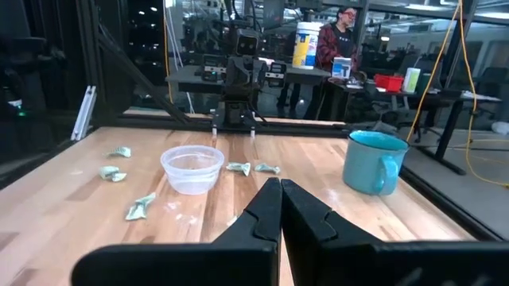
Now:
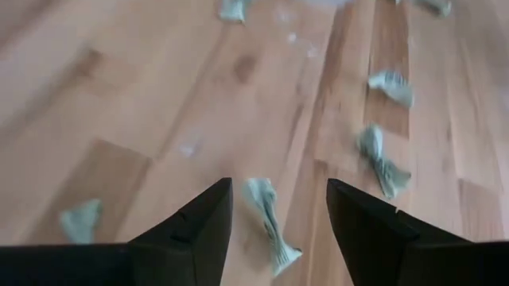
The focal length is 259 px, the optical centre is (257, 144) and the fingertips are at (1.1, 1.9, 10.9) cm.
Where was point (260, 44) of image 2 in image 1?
[157, 226]
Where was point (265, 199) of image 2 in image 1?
out of view
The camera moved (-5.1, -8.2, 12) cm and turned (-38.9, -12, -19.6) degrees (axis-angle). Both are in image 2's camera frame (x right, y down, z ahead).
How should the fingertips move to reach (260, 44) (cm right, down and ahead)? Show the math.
Same point in image 1: (157, 226)
Lens distortion: small
Corrected for the turn = (157, 226) rotated by (38.9, 12, 19.6) degrees = (222, 16)
Parallax in x = 222 - 260 = -38 px
Pixels from centre = 222 - 257 = -35 px
Depth = (focal length * move right - pixels from centre * move ahead) / parallax = (259 * (-5.1) - (-35) * 12) / (-38) = (-1320.9 - (-420)) / (-38) = -900.9 / (-38) = 23.7 cm
Right of the camera = (x - centre x) * depth / focal length = (260 - 257) * 23.7 / 259 = 0.3 cm
Down from the camera = (y - centre y) * depth / focal length = (44 - 144) * 23.7 / 259 = -9.2 cm
Offset = (right, down, depth) - fingertips = (0.3, -9.2, 23.7) - (1.1, 1.9, 10.9) = (-0.8, -11.1, 12.8) cm
Between the fingers? no
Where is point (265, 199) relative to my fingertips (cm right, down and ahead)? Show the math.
Same point in image 1: out of view, so can't triangulate
Depth by eye ~ 15.2 cm
Right of the camera = (x - centre x) * depth / focal length = (265 - 257) * 15.2 / 259 = 0.5 cm
Down from the camera = (y - centre y) * depth / focal length = (199 - 144) * 15.2 / 259 = 3.2 cm
Offset = (right, down, depth) - fingertips = (0.5, 3.2, 15.2) - (1.1, 1.9, 10.9) = (-0.6, 1.3, 4.3) cm
Between the fingers? no
